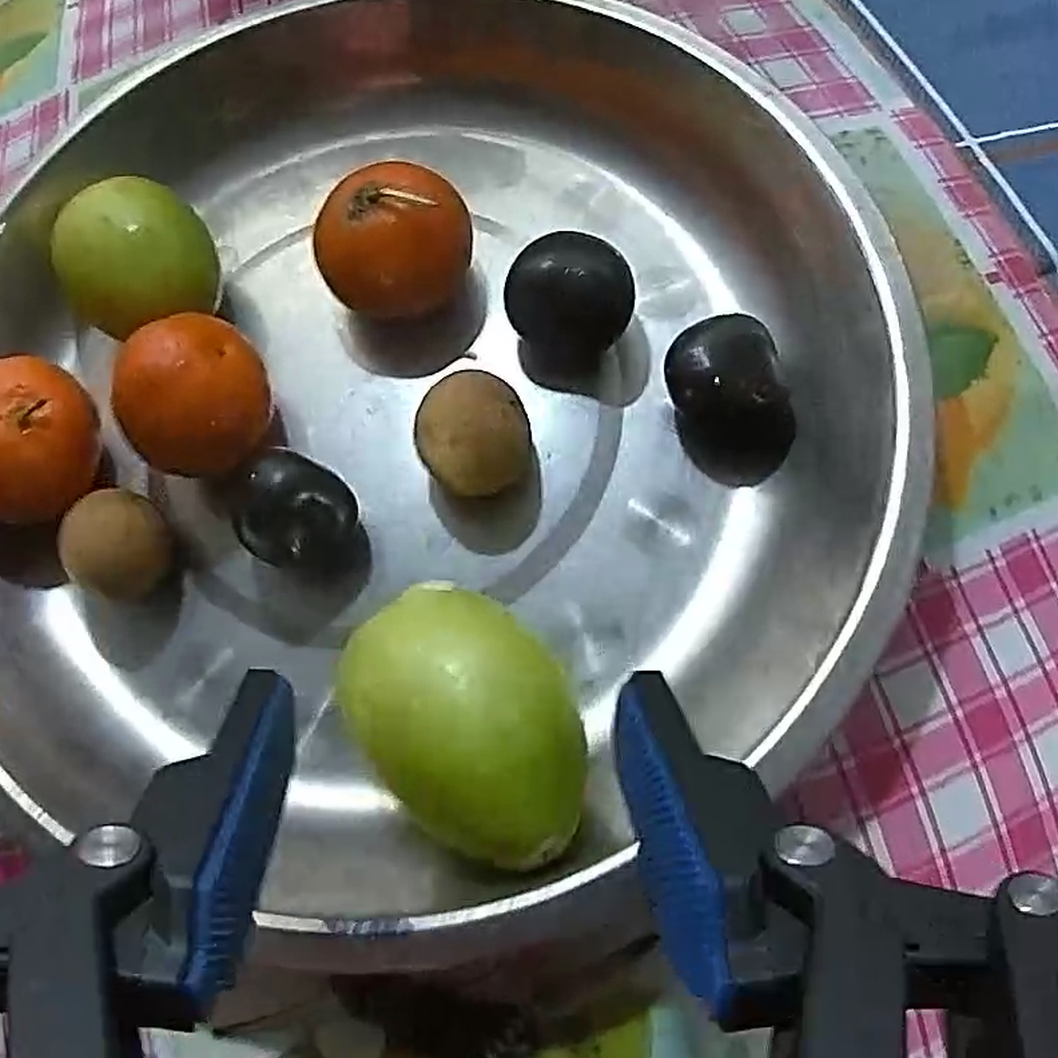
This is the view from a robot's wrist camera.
### the green fruit at 454,699 how wide
Report lengths in centimetres.
about 3.0 centimeters

### Give the depth of the green fruit at 454,699 relative to the camera. Report lengths in centimetres.
about 10.9 centimeters

### What's the depth to the steel bowl? Report lengths in centimetres.
about 20.2 centimeters

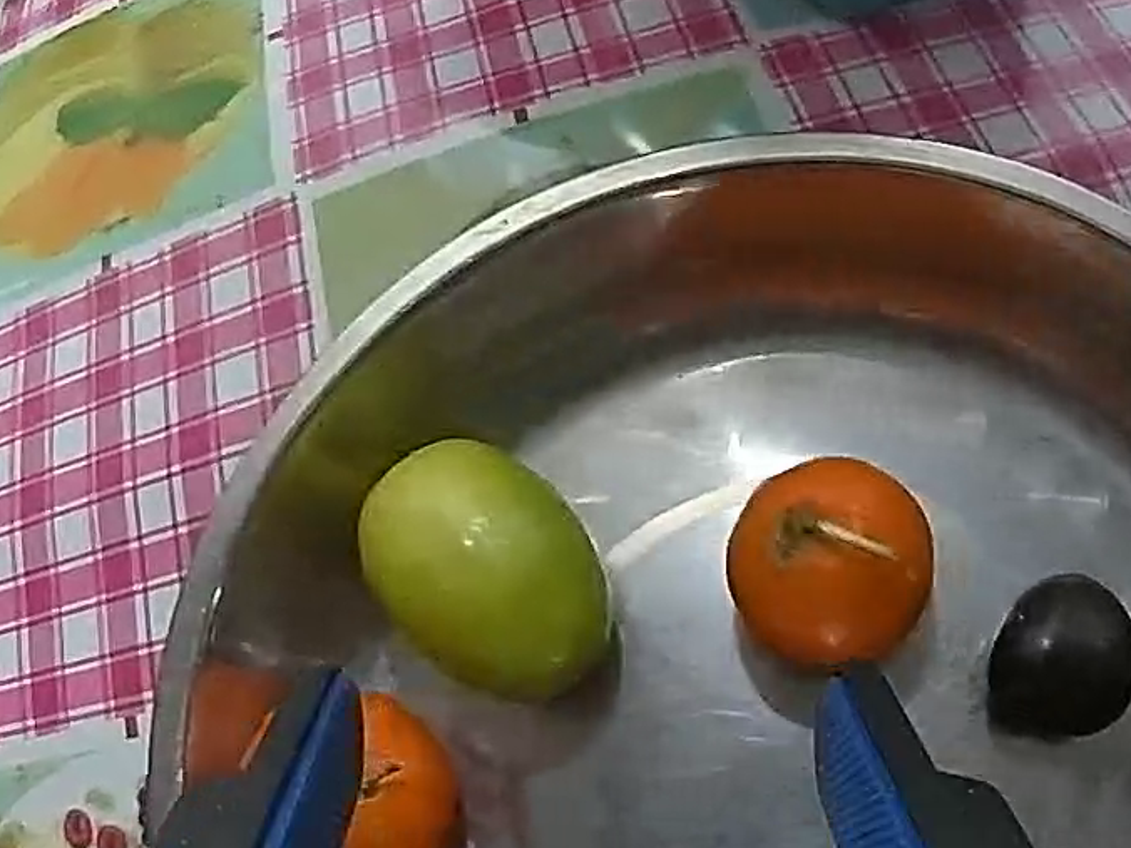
### Give the depth of the green fruit at 479,562 relative to the camera. Report lengths in centimetres.
about 17.5 centimeters

### What's the depth to the orange at 832,562? Report lengths in centimetres.
about 16.6 centimeters

